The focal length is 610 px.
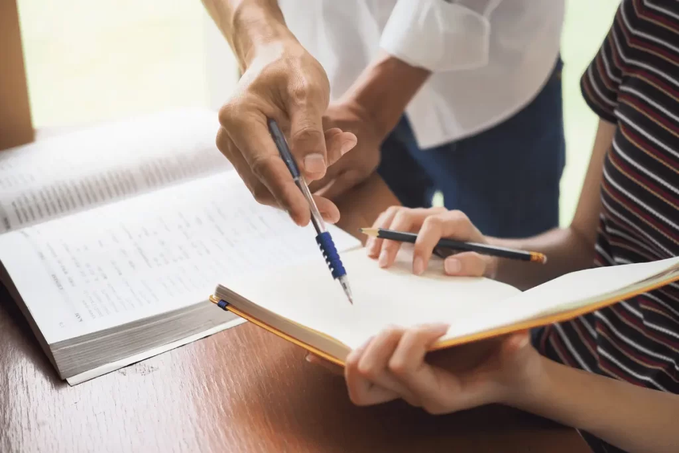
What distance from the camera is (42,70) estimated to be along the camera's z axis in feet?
7.41

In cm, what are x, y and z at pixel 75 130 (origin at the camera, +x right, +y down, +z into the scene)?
(-41, -15, 95)

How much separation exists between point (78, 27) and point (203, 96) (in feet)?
2.13

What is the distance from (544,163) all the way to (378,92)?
1.20ft

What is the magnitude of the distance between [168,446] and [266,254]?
0.26 meters

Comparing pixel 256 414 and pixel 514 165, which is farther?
pixel 514 165

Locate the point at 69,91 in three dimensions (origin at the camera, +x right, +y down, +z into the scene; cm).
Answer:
(-97, -49, 221)

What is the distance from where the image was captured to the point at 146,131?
896 millimetres

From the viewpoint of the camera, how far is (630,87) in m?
0.67

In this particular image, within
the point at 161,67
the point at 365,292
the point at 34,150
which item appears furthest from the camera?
the point at 161,67

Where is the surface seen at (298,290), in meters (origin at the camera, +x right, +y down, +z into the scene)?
(-0.03, 0.05, 0.53)

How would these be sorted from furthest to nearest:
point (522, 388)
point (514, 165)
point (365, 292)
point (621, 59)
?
point (514, 165), point (621, 59), point (365, 292), point (522, 388)

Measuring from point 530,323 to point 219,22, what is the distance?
650 millimetres

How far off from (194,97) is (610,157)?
1860mm

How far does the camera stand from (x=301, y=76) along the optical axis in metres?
0.63

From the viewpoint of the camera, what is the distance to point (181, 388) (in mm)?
487

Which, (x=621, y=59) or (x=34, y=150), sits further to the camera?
(x=34, y=150)

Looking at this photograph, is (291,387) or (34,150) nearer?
(291,387)

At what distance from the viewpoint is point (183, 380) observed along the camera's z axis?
1.63 feet

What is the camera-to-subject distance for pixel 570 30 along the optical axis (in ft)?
8.55

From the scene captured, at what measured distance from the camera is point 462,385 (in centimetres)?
43

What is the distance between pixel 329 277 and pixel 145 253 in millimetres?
221

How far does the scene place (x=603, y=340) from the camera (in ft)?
2.27
